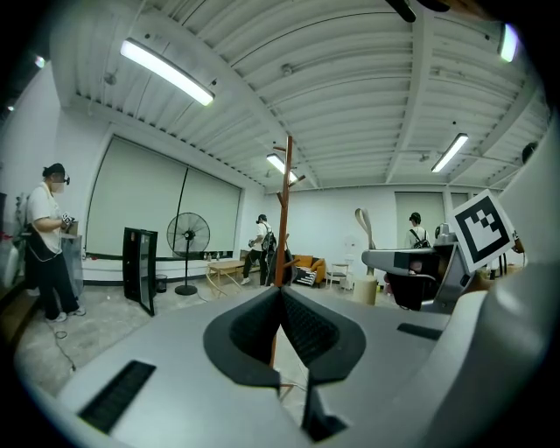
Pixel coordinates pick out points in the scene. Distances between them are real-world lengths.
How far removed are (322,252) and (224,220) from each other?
3.678 meters

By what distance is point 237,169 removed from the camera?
172.49 inches

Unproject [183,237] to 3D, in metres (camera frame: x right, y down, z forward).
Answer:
(-2.086, 0.299, 2.453)

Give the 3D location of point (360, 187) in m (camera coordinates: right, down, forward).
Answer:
(2.859, -1.286, 4.210)

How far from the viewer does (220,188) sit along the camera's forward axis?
4294mm

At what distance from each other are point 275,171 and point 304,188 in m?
1.361

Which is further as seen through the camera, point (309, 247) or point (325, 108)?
point (309, 247)

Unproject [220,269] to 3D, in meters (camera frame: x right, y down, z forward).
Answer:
(-1.494, 1.122, 2.996)

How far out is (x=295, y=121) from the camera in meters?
2.140

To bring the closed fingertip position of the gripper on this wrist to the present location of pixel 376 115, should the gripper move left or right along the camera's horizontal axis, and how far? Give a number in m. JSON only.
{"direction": "right", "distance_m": 1.681}

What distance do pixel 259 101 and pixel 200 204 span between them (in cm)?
322.4

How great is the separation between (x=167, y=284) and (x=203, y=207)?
2.407 metres

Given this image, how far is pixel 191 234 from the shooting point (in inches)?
99.09

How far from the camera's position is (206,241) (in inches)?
106.50

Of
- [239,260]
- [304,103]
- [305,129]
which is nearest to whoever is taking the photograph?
[304,103]

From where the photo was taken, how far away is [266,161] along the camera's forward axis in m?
3.776

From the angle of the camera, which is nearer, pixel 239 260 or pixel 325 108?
pixel 325 108

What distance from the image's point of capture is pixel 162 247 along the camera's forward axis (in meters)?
2.765

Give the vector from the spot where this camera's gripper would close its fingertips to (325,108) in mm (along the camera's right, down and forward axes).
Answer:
(738, -2003, 1632)

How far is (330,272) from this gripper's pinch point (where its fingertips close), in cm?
393.0

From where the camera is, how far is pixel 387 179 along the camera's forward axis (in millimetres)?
3396

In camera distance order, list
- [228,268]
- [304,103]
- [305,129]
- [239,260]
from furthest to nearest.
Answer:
1. [239,260]
2. [228,268]
3. [305,129]
4. [304,103]

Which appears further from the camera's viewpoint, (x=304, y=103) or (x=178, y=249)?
(x=178, y=249)

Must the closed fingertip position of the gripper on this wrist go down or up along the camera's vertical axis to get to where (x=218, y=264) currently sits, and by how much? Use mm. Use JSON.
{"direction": "down", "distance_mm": 1072}

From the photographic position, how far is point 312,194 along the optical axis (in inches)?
200.02

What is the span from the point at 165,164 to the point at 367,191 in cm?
622.9

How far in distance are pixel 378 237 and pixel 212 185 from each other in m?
5.693
